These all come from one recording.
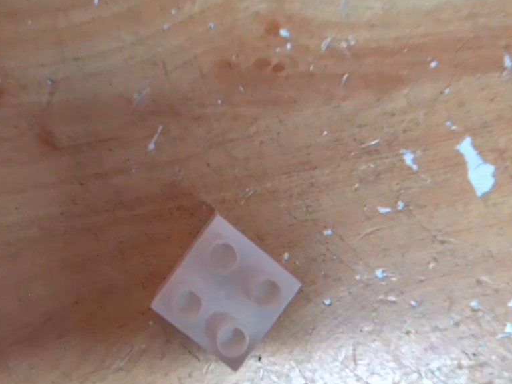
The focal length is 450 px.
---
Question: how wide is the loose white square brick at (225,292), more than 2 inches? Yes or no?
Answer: No.

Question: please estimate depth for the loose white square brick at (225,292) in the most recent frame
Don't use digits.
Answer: Five inches.

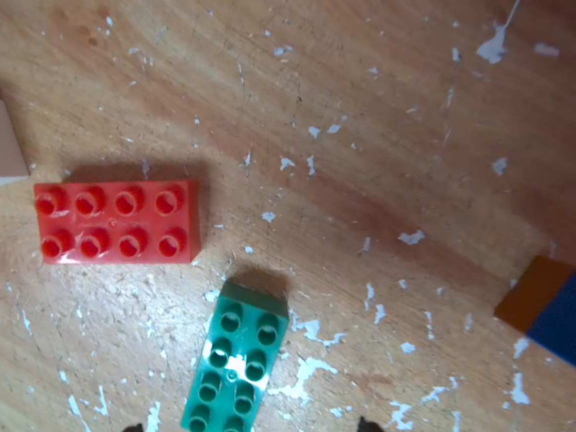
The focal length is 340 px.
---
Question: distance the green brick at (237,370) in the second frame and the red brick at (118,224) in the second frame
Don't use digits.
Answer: Three inches.

